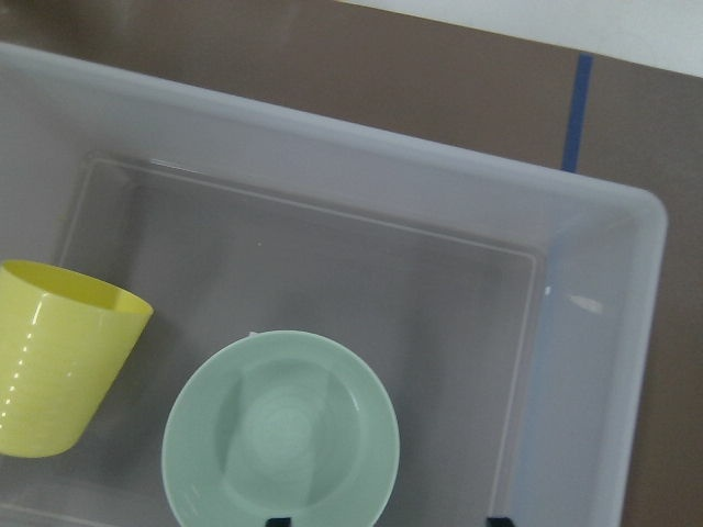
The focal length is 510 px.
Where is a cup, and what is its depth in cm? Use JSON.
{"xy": [71, 326], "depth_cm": 23.9}
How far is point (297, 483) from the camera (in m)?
0.301
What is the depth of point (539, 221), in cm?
28.9
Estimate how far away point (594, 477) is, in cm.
23.3
